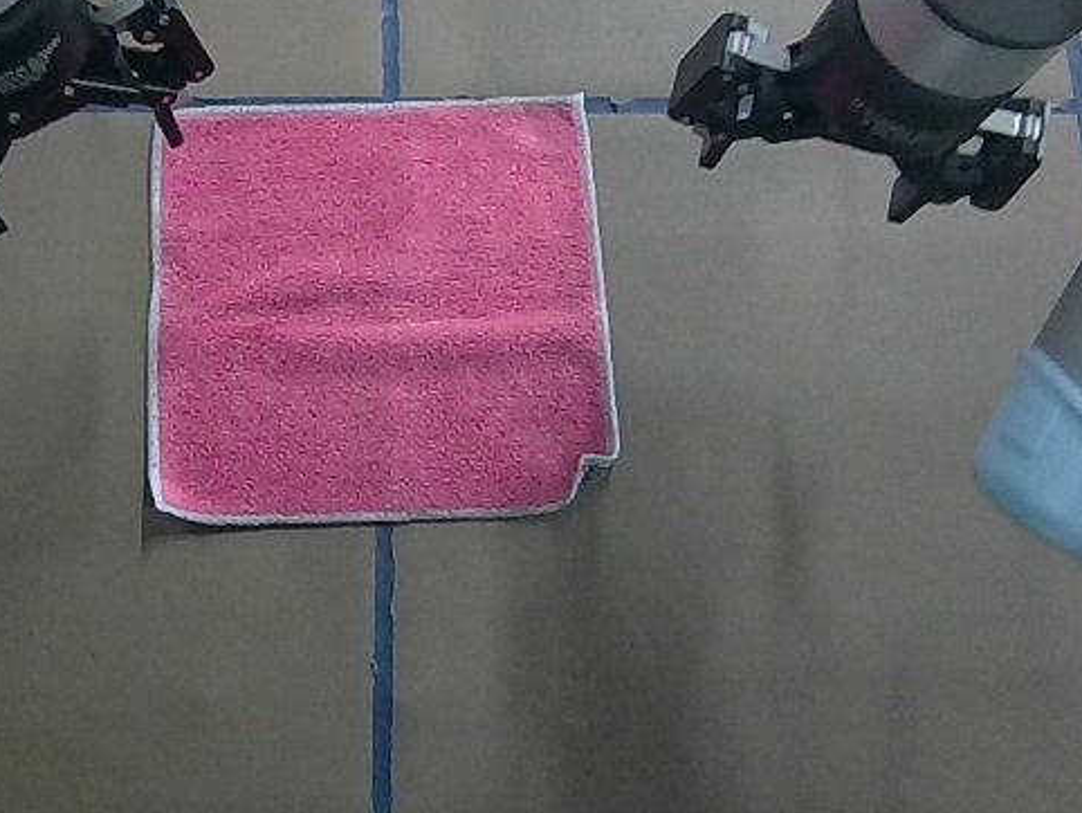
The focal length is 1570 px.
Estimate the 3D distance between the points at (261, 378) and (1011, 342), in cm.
40.6
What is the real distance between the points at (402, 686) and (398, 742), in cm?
2.7
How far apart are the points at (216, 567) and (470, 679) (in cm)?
14.1
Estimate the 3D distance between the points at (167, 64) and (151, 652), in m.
0.296
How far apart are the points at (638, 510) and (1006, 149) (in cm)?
27.6
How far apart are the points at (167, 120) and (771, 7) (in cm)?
38.7
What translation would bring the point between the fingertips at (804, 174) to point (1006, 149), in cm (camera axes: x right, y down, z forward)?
6.0, -0.3, -9.4
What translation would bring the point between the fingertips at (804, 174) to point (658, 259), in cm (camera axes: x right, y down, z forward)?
-5.0, 3.8, 12.4
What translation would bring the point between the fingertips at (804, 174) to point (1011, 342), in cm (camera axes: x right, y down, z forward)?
13.9, 8.3, 11.1
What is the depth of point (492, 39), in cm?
91.6
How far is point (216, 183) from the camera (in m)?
0.877
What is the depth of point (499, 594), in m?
0.801
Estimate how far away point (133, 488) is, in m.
0.816
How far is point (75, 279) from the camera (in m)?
0.858
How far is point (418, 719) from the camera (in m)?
0.780
